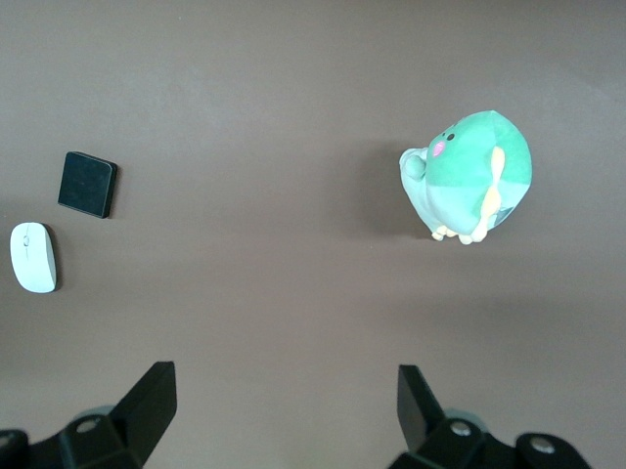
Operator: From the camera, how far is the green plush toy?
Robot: 370 mm.
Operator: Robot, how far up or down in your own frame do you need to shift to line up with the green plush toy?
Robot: Up by 87 mm.
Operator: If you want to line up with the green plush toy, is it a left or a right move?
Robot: Right.
